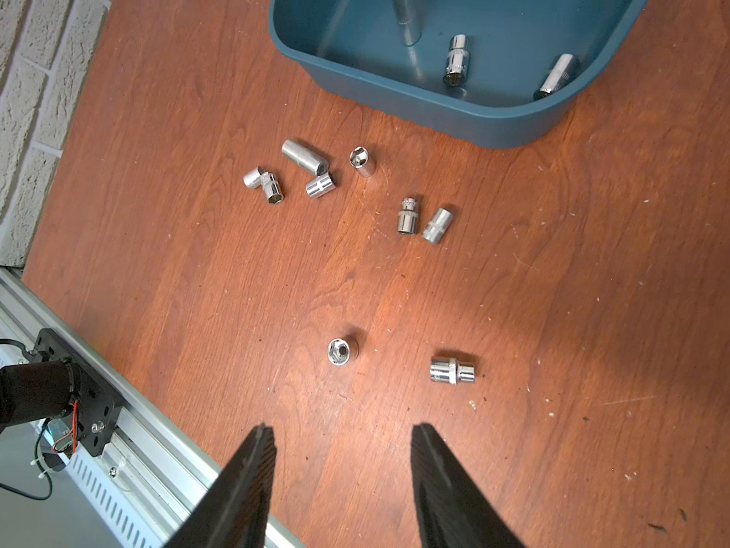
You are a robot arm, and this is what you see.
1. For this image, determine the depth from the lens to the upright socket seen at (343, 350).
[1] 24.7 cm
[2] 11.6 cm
1
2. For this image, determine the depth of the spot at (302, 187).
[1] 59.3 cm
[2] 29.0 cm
2
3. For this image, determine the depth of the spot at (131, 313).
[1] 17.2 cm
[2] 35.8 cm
2
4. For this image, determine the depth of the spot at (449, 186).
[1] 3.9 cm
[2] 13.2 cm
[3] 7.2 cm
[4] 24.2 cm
4
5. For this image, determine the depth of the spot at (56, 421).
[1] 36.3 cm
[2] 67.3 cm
1
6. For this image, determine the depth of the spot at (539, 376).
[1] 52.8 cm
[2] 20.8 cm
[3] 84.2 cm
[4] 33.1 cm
2
